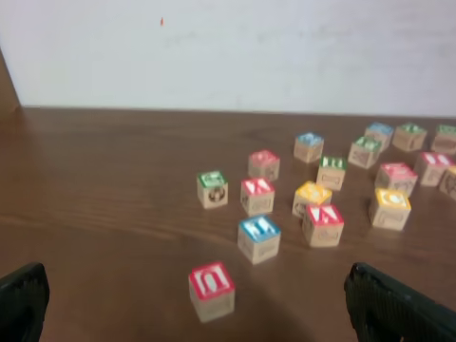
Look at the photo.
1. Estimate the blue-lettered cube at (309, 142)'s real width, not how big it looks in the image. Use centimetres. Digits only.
3.7
